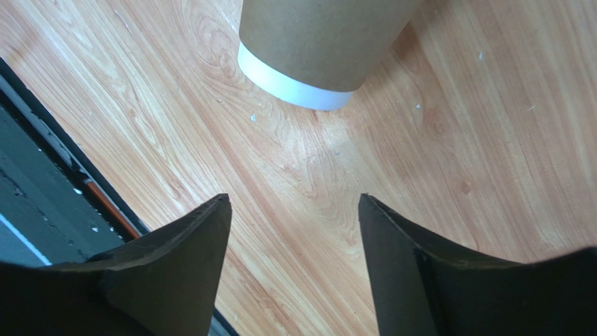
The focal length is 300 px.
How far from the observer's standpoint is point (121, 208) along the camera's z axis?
0.29 meters

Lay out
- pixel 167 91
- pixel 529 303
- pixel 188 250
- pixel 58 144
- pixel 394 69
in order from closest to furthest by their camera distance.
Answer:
pixel 529 303, pixel 188 250, pixel 394 69, pixel 167 91, pixel 58 144

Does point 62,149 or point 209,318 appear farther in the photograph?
point 62,149

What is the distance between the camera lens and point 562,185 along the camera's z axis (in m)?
0.18

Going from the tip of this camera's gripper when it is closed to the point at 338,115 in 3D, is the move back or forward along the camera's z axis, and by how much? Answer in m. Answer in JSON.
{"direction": "forward", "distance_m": 0.046}

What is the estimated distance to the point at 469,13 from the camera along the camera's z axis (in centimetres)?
15.5

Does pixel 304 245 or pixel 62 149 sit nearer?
pixel 304 245

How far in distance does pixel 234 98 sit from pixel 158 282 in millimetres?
155

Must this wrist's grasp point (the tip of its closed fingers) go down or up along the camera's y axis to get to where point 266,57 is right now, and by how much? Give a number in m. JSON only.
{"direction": "up", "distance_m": 0.063}

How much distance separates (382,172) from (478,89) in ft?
0.24

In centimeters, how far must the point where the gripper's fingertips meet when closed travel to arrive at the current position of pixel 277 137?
7.5

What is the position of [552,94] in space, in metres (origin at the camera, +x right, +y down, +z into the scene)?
(0.140, -0.039, 0.162)

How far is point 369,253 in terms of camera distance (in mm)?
126

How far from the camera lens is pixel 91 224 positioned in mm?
302

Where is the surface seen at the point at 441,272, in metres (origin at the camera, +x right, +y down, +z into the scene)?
(0.031, 0.022, 0.064)

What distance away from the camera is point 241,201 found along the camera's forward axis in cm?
24.5

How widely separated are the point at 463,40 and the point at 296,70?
0.334ft

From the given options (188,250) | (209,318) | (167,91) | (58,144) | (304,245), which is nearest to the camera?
(188,250)

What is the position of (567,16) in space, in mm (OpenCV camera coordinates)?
(134, -74, 147)

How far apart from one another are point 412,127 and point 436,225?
0.08 m

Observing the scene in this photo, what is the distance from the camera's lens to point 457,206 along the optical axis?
202mm

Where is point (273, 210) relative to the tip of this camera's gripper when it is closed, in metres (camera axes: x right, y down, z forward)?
(-0.017, 0.018, 0.092)

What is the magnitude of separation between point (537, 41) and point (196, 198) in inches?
9.83

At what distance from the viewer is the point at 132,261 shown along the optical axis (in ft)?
0.23

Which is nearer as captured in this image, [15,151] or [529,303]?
[529,303]

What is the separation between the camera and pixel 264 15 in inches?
4.66

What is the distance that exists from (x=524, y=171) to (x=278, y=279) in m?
0.20
